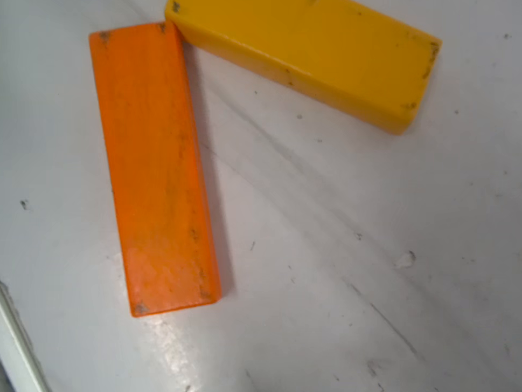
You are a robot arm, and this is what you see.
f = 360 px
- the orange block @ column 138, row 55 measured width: 3 centimeters.
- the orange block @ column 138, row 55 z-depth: 12 centimeters.
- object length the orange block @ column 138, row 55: 9 centimeters.
